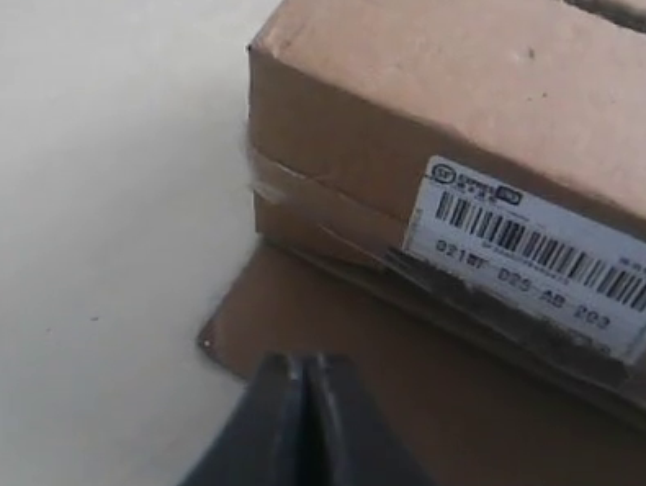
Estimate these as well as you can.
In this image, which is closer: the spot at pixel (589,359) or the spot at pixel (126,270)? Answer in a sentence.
The spot at pixel (589,359) is nearer.
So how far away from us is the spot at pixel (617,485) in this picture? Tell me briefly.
Roughly 0.275 metres from the viewpoint.
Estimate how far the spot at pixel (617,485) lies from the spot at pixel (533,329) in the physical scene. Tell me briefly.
Somewhere around 0.065 metres.
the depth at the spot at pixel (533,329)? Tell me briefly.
0.253 metres or so.
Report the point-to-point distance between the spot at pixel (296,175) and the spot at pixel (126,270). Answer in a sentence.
I'd say 0.090 metres.
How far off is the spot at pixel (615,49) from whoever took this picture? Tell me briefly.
Around 0.234 metres.
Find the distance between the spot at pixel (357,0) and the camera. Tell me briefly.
Looks like 0.238 metres.
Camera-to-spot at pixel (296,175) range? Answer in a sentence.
It's roughly 0.255 metres from the lens.
